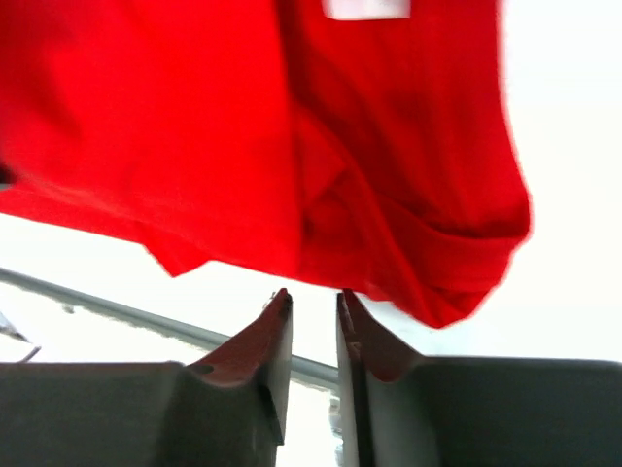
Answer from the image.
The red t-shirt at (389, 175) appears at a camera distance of 5.5 inches.
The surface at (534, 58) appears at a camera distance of 4.2 inches.
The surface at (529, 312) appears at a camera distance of 6.1 inches.
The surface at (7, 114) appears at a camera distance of 6.8 inches.
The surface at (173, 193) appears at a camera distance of 6.6 inches.
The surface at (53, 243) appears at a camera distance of 11.6 inches.
